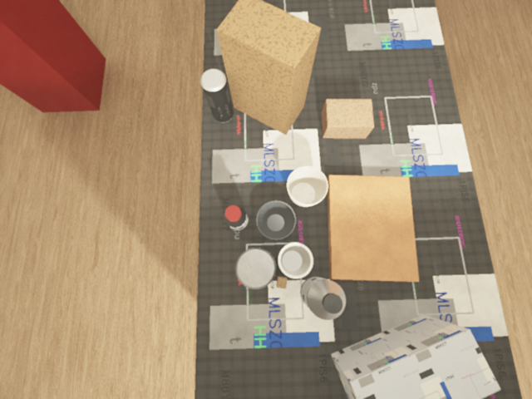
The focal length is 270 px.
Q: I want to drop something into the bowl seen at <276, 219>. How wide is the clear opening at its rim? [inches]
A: About 3.2in.
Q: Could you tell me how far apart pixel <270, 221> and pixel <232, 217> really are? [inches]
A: About 4.9in.
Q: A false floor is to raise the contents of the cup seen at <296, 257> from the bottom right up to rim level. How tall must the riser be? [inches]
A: About 3.3in.
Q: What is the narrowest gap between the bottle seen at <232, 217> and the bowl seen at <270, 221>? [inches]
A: About 0.8in.
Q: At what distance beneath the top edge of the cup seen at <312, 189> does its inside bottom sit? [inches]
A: About 2.8in.
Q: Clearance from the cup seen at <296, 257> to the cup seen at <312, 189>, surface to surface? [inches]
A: About 3.1in.
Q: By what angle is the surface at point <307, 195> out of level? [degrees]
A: About 0°.
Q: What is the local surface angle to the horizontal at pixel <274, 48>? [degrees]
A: About 0°.
